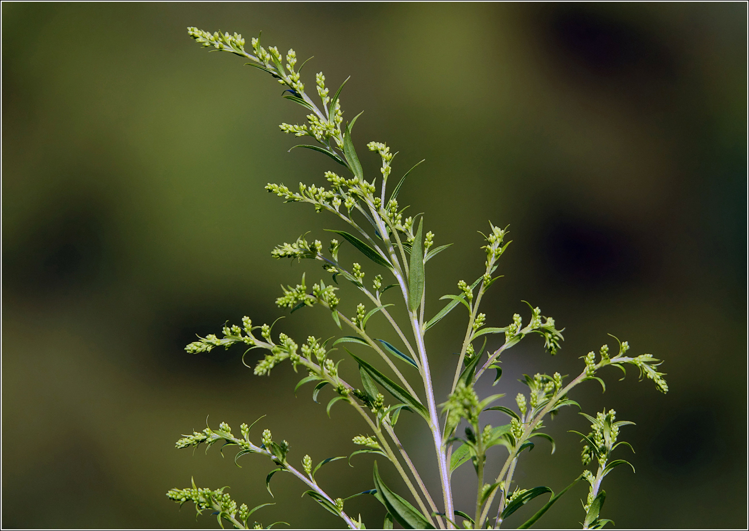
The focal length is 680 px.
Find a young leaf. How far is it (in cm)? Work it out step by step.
Position in the image: (416, 271)
Edges: (413, 311), (420, 219)
Apparent size = sqrt((420 - 413)^2 + (311 - 219)^2) = 92 px
True size ≈ 3.0 cm
Depth = focal length * true size / apparent size = 680 * 3.0 / 92 = 22.2 cm
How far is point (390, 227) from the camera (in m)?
0.226
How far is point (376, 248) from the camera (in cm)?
23.0
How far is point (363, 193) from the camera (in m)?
0.220
